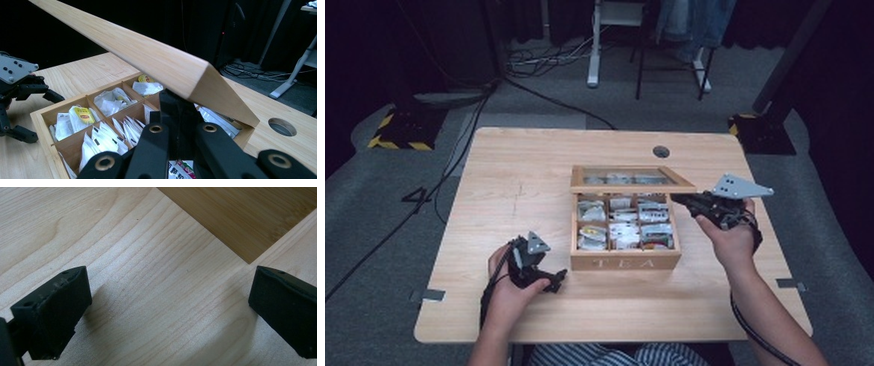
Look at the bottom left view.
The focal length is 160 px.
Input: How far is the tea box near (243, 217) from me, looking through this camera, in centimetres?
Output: 8.6 centimetres
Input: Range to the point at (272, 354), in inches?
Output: 3.4 inches
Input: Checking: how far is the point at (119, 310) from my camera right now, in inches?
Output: 3.6 inches
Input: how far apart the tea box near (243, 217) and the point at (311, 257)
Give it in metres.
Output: 0.063 metres
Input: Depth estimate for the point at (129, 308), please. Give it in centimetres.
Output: 9.3 centimetres
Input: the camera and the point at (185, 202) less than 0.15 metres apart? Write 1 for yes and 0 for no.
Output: 1
